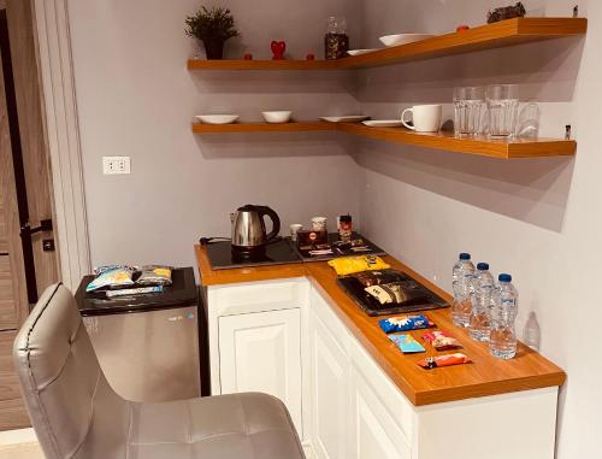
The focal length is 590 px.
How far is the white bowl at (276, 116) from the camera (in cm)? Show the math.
Edges: (261, 114), (291, 114)
Real size ≈ 14.7 cm
Size in the image = 291 − 261 = 30 px
Distance from the camera = focal length × real size / size in the image = 590 × 14.7 / 30 = 289.1 cm
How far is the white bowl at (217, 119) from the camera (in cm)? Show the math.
Edges: (195, 117), (238, 117)
Real size ≈ 20.7 cm
Size in the image = 238 − 195 = 43 px
Distance from the camera = focal length × real size / size in the image = 590 × 20.7 / 43 = 284.0 cm
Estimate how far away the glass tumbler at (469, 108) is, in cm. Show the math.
Edges: (468, 86), (468, 136)
Real size ≈ 15.1 cm
Size in the image = 136 − 86 = 50 px
Distance from the camera = focal length × real size / size in the image = 590 × 15.1 / 50 = 178.2 cm
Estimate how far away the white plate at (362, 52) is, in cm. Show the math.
Edges: (347, 53), (377, 49)
Real size ≈ 12.6 cm
Size in the image = √((377 − 347)² + (53 − 49)²) = 30 px
Distance from the camera = focal length × real size / size in the image = 590 × 12.6 / 30 = 247.8 cm
